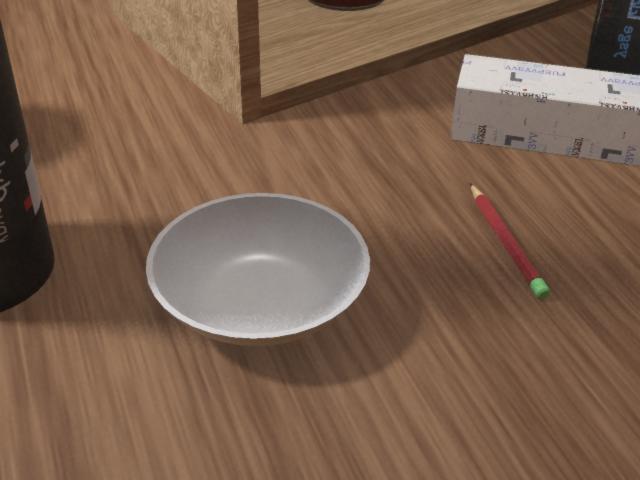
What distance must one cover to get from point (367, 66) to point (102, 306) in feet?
0.895

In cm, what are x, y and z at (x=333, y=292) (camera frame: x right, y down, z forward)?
(0.7, 2.6, 43.6)

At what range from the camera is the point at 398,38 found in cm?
64.2

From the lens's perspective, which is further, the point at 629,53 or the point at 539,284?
the point at 629,53

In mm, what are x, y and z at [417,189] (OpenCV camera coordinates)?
(58, -30, 521)

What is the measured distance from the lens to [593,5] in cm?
72.7

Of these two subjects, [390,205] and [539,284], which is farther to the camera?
[390,205]

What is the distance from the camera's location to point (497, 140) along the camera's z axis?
556mm

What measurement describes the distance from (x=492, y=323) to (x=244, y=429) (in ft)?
0.445

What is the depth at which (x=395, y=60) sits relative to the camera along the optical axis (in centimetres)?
62.7

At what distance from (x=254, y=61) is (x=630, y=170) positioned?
0.795 ft

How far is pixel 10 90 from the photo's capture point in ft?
1.289

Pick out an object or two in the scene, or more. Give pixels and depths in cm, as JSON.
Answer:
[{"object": "pencil", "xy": [511, 245], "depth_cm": 47.1}]

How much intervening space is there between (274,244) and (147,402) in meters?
0.115

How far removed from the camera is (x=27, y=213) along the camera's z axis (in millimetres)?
423

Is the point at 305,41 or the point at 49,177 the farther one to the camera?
the point at 305,41

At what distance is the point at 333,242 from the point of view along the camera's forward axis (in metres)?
0.453

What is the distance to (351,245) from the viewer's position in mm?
443
